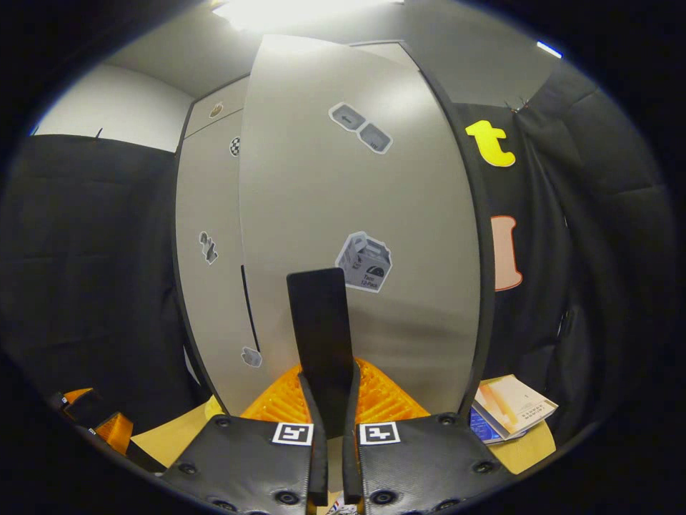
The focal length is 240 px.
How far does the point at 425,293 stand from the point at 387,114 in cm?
15.1

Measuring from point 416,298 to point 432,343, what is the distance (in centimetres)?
4.0

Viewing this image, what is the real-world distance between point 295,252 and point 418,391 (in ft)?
0.502

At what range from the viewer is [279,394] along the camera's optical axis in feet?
0.295

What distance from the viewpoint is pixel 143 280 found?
71.3 cm

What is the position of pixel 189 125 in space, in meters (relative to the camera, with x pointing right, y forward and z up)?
(-0.183, 0.183, 0.184)

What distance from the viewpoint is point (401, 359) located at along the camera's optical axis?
14.4 centimetres

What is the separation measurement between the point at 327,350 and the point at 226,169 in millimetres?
181

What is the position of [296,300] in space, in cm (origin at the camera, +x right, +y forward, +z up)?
(-2.4, 11.2, -2.4)

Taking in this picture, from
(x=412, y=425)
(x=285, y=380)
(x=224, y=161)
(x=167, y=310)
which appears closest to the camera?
(x=412, y=425)

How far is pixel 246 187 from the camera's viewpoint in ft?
0.502

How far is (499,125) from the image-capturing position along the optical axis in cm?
56.1

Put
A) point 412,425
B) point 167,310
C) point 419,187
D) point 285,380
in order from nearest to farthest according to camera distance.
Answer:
point 412,425 < point 285,380 < point 419,187 < point 167,310

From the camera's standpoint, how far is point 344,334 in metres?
0.114

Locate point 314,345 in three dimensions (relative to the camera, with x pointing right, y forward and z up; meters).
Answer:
(-0.015, 0.112, -0.052)

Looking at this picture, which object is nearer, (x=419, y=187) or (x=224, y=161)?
(x=419, y=187)

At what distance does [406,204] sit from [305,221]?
0.068 meters

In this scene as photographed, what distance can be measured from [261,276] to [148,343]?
1.010 m

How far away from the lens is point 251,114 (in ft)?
0.497

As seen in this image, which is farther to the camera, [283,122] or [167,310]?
[167,310]

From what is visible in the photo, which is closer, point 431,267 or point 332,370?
point 332,370

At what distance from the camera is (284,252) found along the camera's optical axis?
15.1cm

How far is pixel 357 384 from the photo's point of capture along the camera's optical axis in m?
0.099
